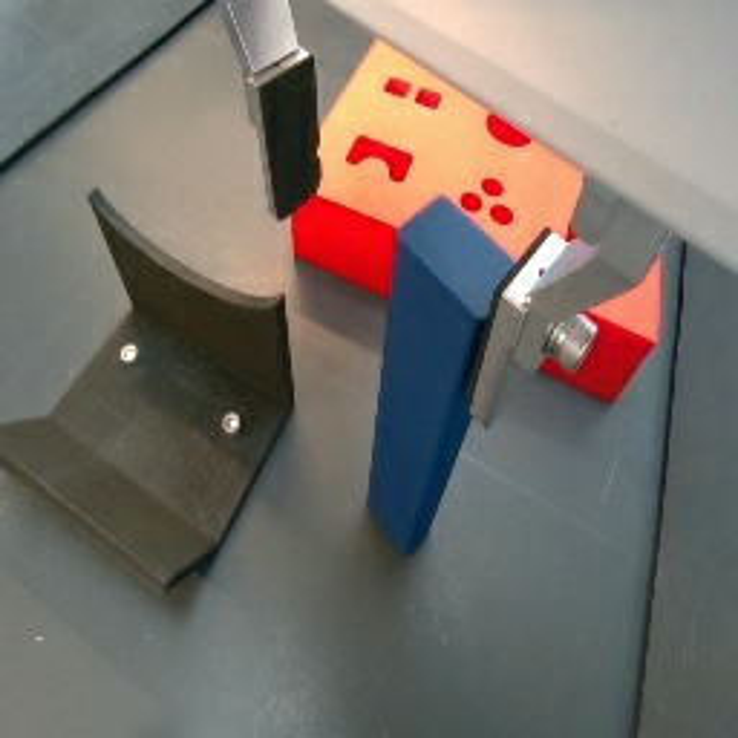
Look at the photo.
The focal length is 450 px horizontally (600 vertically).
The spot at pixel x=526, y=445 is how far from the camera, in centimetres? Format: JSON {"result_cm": 27.0}
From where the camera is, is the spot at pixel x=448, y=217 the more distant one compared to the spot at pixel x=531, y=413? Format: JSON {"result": false}
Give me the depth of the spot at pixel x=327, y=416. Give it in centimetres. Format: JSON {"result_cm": 27.2}
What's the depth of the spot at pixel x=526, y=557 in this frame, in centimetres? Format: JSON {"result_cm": 24.0}
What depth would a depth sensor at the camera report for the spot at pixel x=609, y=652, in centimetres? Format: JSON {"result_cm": 22.2}
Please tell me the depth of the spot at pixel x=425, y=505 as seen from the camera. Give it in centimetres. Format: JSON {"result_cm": 19.8}
